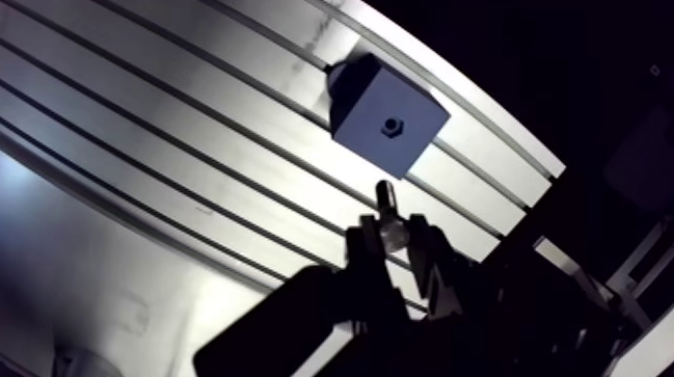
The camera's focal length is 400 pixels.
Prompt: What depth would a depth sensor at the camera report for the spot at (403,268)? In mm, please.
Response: 499 mm.

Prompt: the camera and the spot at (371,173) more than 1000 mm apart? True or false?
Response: False.

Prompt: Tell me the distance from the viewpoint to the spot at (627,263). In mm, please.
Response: 1849 mm.

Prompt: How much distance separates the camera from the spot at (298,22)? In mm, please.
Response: 349 mm.

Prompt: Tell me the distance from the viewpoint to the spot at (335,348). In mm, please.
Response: 550 mm.

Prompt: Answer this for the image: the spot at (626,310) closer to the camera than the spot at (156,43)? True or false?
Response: False.

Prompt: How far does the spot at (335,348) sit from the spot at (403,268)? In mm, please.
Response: 165 mm.

